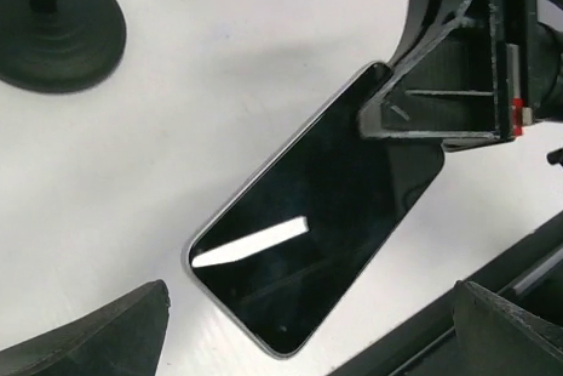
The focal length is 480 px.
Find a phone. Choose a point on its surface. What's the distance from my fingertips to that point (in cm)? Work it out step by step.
Where the fingertips would meet: pixel (309, 291), depth ≈ 14.9 cm
Phone: pixel (292, 241), depth ≈ 20.6 cm
Ahead = object depth - fingertip depth = 20.6 - 14.9 = 5.7 cm
Right of the fingertips ≈ -0.8 cm
Down from the fingertips ≈ -1.5 cm
Distance = sqrt(ahead^2 + right^2 + down^2) = sqrt(5.7^2 + (-0.8)^2 + (-1.5)^2) = 5.9 cm
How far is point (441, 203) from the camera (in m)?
0.491
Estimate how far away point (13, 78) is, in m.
0.313
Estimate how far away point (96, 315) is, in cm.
11.2
